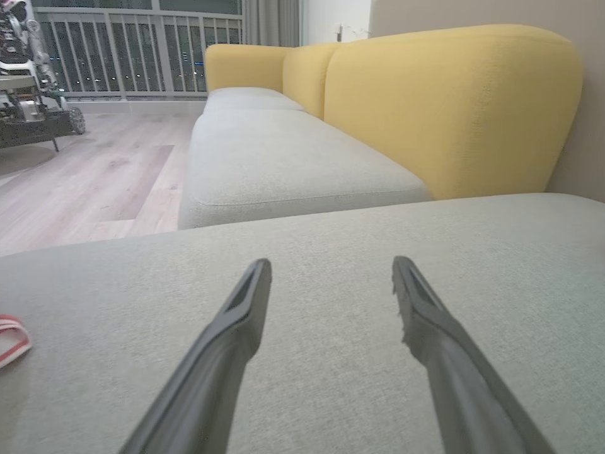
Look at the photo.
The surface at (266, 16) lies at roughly 314.8 cm from the camera.
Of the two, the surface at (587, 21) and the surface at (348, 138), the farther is the surface at (348, 138).
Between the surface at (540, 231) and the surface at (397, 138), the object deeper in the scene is the surface at (397, 138).
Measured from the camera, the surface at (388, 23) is 148.4 cm away.
